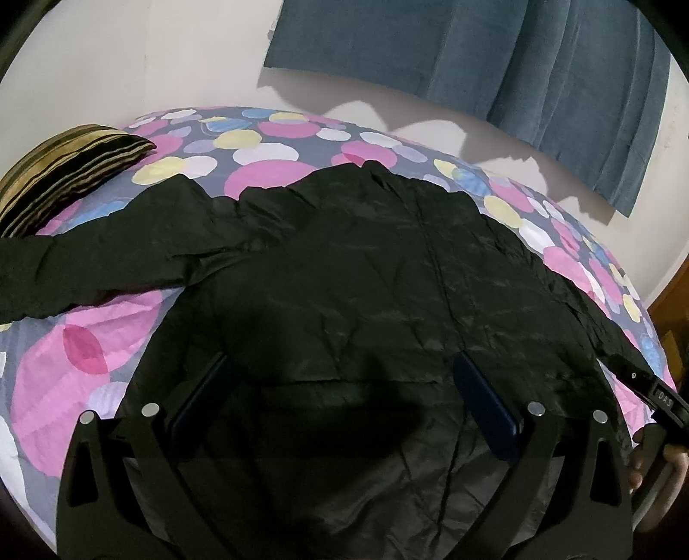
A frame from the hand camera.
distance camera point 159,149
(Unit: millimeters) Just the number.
394
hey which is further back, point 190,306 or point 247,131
point 247,131
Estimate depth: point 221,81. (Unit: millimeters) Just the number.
616
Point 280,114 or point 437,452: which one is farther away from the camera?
point 280,114
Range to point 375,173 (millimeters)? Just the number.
381
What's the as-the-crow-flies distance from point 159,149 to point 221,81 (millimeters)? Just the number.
439
